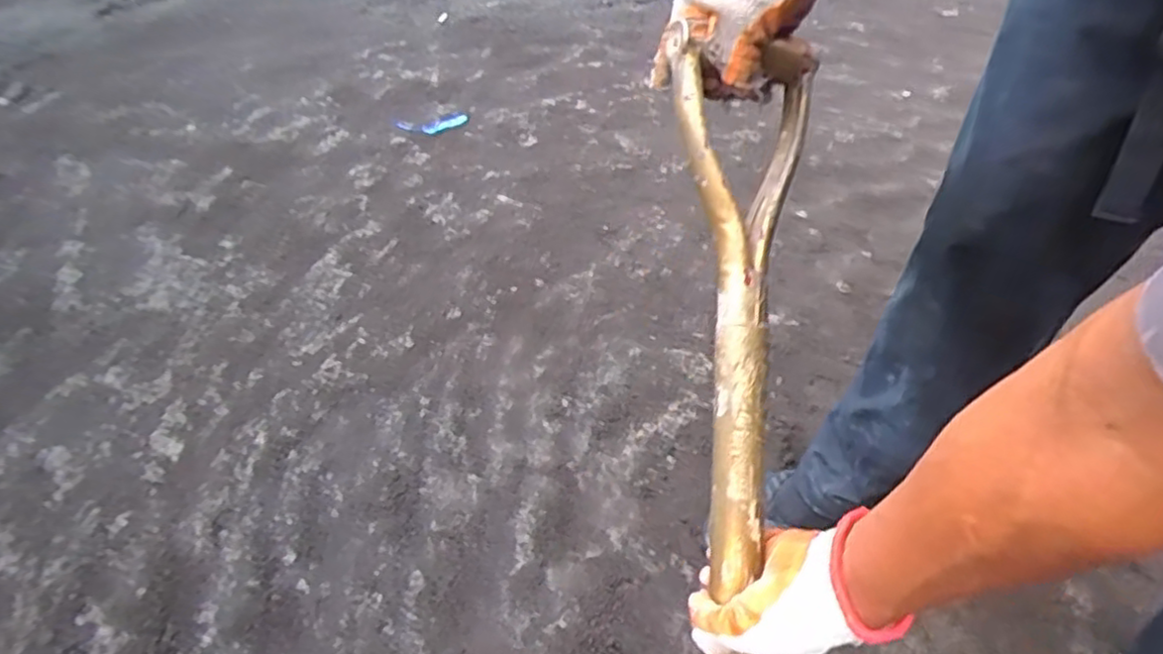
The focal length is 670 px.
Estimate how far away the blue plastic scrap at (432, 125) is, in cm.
141.1
